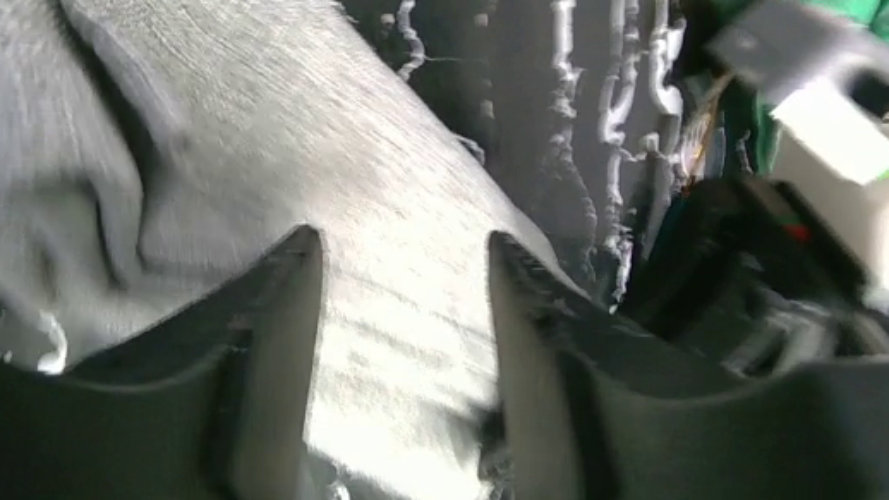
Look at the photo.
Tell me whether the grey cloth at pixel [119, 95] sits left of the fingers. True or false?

True

